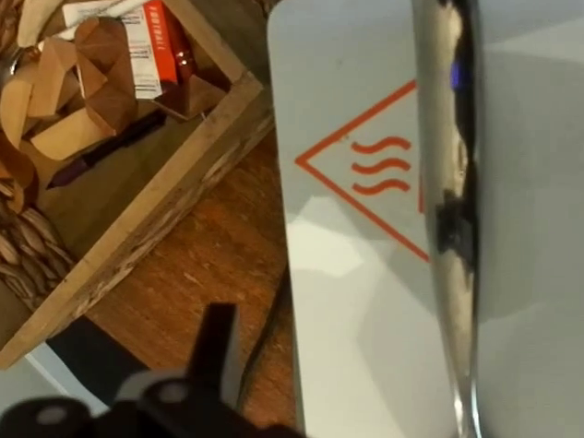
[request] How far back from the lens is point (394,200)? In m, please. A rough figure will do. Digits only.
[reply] 0.19
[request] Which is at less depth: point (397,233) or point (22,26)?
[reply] point (397,233)
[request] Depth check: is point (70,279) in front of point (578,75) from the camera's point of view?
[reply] no
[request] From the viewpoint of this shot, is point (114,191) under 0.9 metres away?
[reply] yes
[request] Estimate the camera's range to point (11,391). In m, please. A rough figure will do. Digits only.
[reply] 1.69
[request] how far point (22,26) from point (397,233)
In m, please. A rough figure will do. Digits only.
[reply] 0.35
